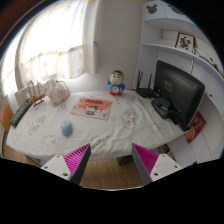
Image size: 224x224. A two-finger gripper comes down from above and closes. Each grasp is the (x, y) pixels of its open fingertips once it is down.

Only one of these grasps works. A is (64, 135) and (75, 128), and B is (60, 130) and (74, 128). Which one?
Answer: B

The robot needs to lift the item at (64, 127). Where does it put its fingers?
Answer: [[60, 128], [73, 128]]

